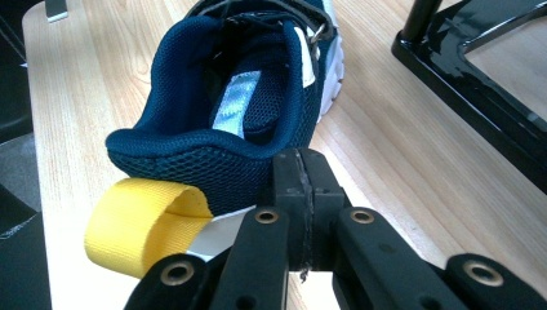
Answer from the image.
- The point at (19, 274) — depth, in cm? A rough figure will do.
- 24 cm
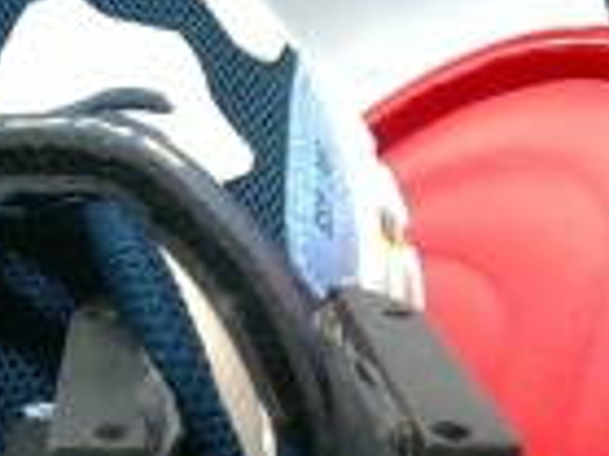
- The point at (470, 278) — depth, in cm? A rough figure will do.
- 24 cm
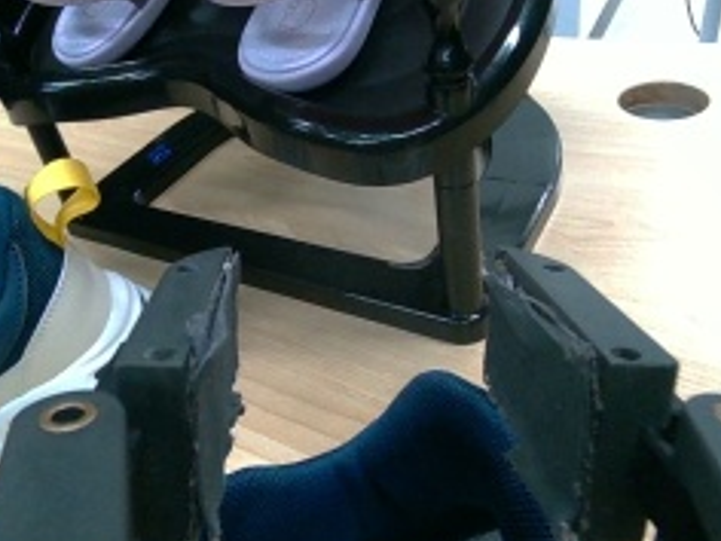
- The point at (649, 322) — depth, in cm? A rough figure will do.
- 28 cm
